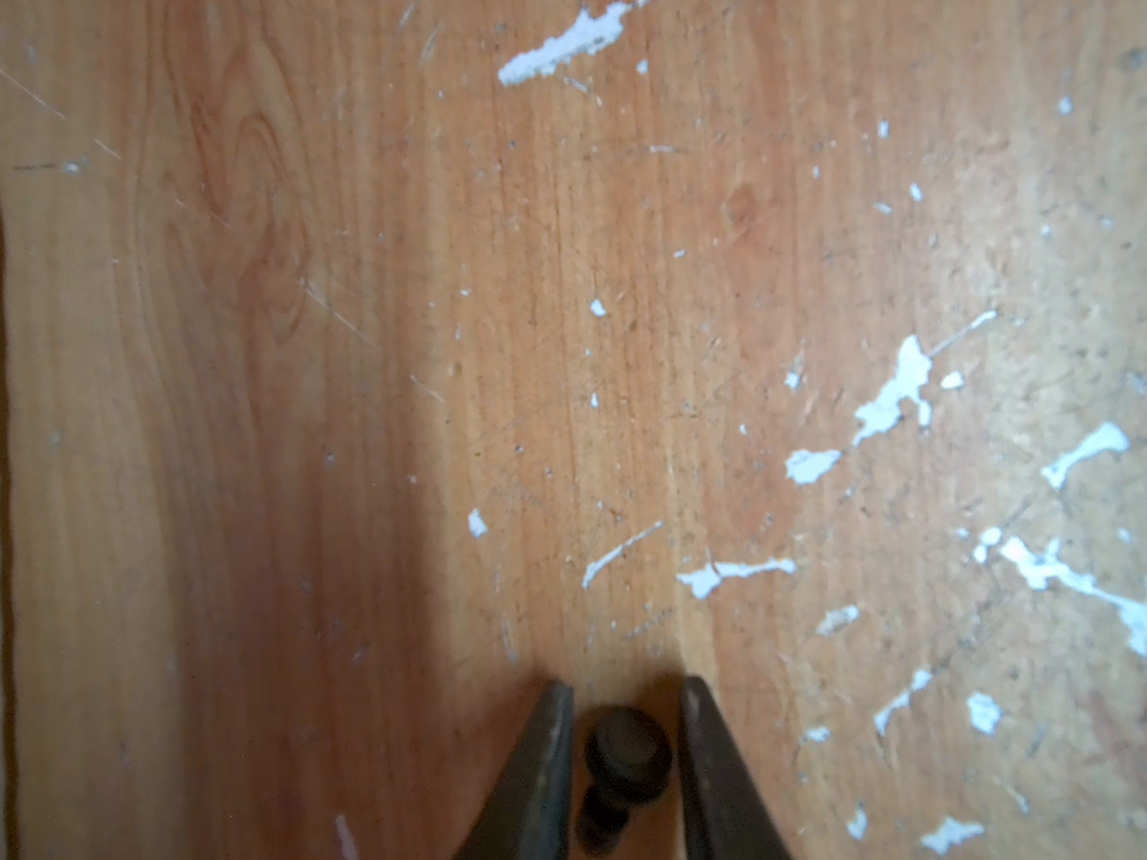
What width must the gripper clear to close on the black pawn, in centimeters? Just the number.
Answer: 1.2
From where this photo was taken, how far away is the black pawn, in centimeters? Just the number.
Answer: 8.9
